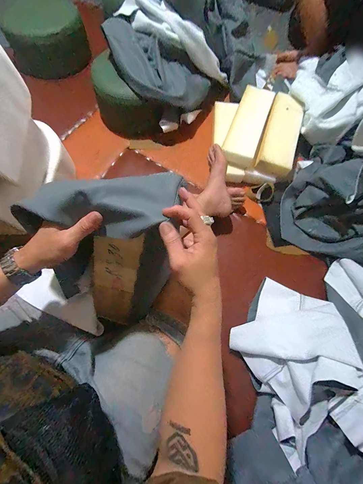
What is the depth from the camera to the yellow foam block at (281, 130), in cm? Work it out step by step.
Opposite edges: (292, 96), (268, 175)
True size across the line of sight ~ 31.9 cm
Size in the image = sqrt((292 - 268)**2 + (175 - 96)**2) = 83 px
Focal length ~ 220 px
Depth = focal length * true size / size in the image = 220 * 31.9 / 83 = 84.6 cm
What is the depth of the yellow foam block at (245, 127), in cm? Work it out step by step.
Opposite edges: (259, 89), (233, 166)
True size across the line of sight ~ 32.3 cm
Size in the image = sqrt((259 - 233)**2 + (166 - 89)**2) = 81 px
Depth = focal length * true size / size in the image = 220 * 32.3 / 81 = 87.7 cm
